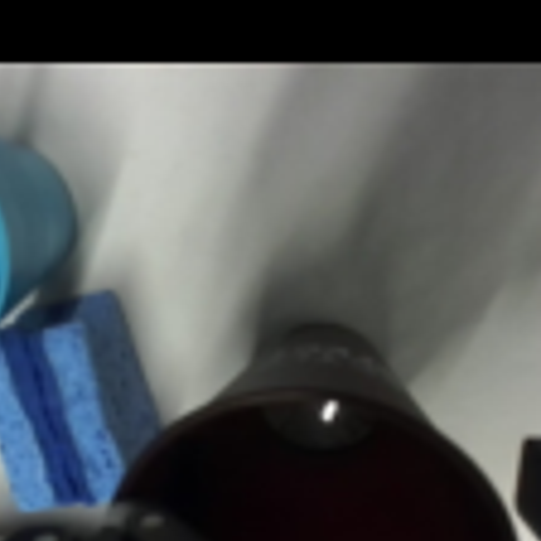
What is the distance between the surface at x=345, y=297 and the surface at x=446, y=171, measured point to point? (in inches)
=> Around 2.4 inches
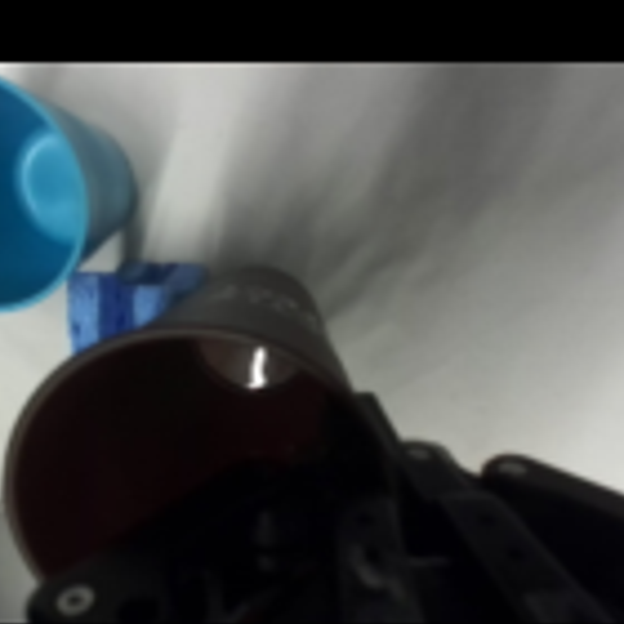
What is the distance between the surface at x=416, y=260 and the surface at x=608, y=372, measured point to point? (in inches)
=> Around 4.2 inches
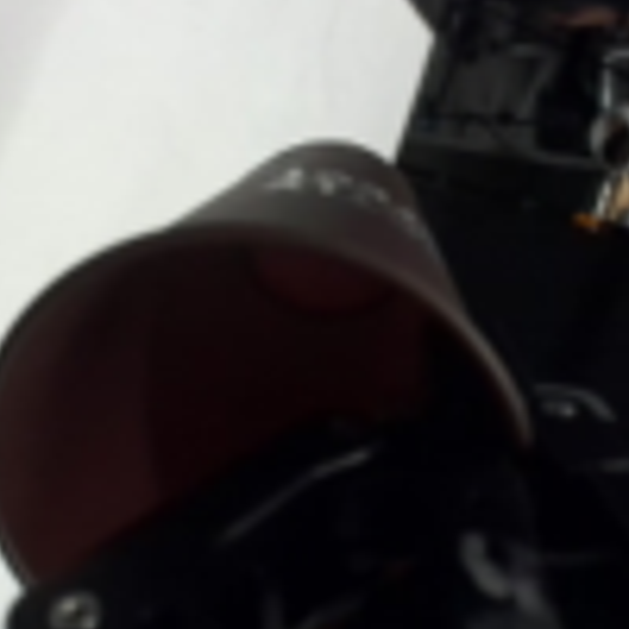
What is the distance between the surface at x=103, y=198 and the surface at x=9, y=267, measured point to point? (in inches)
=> Around 2.8 inches
